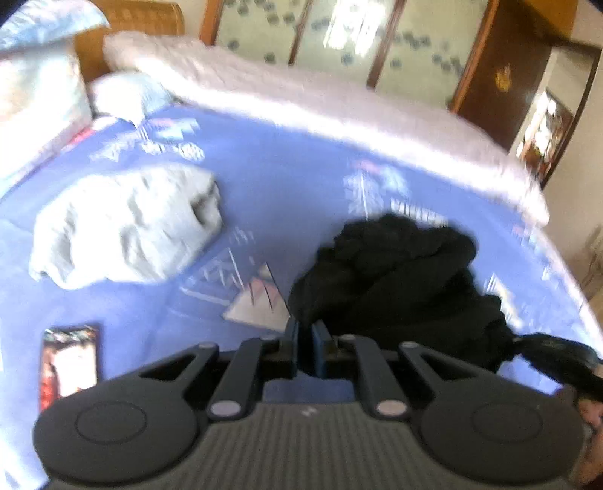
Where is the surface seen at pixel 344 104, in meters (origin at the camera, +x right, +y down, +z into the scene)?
(0.122, -0.543, 0.875)

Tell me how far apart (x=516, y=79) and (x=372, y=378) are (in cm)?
285.7

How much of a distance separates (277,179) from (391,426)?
519 mm

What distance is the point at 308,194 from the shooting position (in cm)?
51.5

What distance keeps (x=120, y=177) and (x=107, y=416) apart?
1.220 feet

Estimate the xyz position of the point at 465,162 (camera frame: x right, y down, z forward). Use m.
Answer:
(0.495, -0.311, 0.759)

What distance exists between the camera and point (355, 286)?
303 millimetres

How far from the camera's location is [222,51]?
1.113 metres

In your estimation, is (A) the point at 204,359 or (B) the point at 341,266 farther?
(B) the point at 341,266

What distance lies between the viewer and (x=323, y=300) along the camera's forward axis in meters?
0.282

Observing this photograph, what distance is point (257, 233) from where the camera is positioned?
40.3 centimetres

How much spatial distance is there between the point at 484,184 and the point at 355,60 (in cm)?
144.1

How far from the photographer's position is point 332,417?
57 mm

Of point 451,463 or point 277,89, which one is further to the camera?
point 277,89

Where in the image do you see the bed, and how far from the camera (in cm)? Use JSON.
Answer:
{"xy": [283, 181], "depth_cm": 52.7}

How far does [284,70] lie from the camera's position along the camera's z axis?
111.2 cm

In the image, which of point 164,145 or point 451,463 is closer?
point 451,463

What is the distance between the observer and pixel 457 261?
0.283 metres
